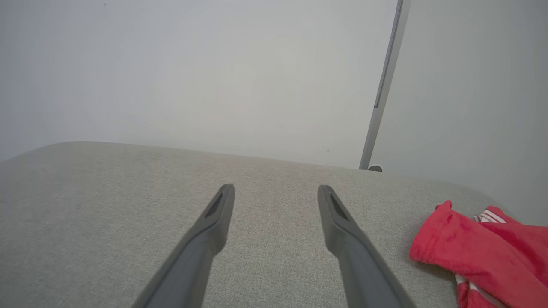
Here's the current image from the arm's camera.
The garment located at x=483, y=257 appears at a camera distance of 189 mm.
Between the spot at pixel x=96, y=260 and the spot at pixel x=406, y=237, the one more in the foreground is the spot at pixel x=96, y=260.
From where the picture was taken, the spot at pixel x=75, y=182 is about 343 mm away.
The segment joining the garment located at x=483, y=257 and the spot at pixel x=75, y=182 has a length of 554 mm.
Measured from the camera, the spot at pixel x=63, y=175 is 365 mm away.
Given the spot at pixel x=487, y=247 and the spot at pixel x=398, y=87, the farther one from the lens is the spot at pixel x=398, y=87.
